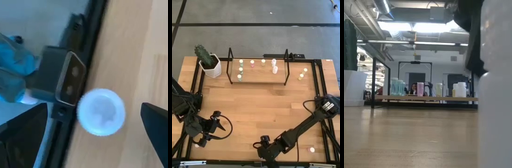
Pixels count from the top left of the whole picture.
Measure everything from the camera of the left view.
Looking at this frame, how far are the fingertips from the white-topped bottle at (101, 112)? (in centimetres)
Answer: 0.8cm
